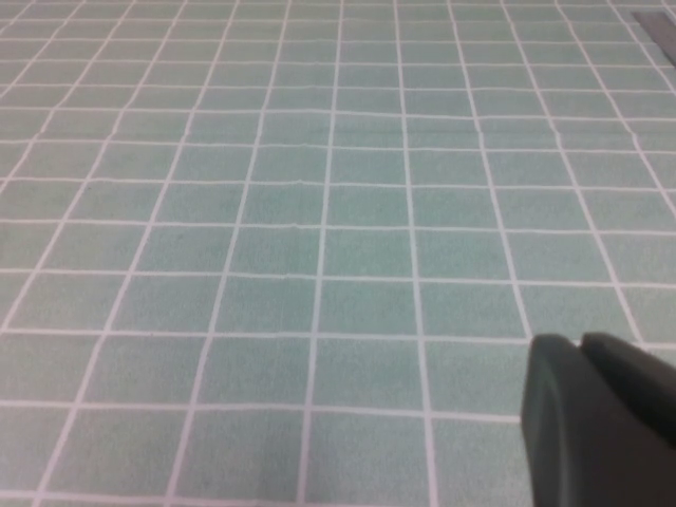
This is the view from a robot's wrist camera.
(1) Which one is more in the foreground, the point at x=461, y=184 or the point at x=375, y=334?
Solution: the point at x=375, y=334
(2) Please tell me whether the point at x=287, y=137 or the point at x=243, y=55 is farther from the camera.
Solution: the point at x=243, y=55
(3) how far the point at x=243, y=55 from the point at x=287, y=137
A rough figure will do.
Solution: 5 in
